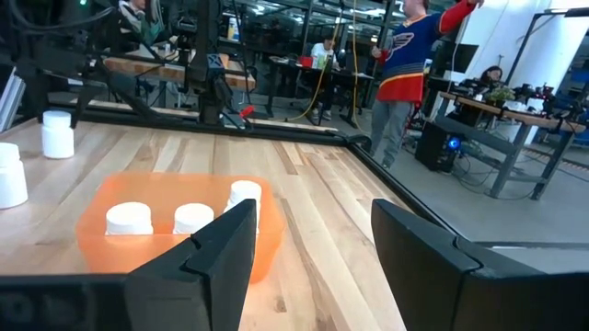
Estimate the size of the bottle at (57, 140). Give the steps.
Actual span: about 7.6 cm
Edges: (57, 111), (57, 158)
Apparent span = 158 - 111 = 47 px
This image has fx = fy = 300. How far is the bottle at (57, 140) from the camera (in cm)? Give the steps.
Depth = focal length * actual span / apparent span = 300 * 7.6 / 47 = 48.5 cm
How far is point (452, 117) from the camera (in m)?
3.530
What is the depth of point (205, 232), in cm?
7.9
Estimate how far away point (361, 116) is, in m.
4.775
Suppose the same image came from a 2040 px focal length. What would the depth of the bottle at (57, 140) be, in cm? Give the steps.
Depth = focal length * actual span / apparent span = 2040 * 7.6 / 47 = 329.9 cm
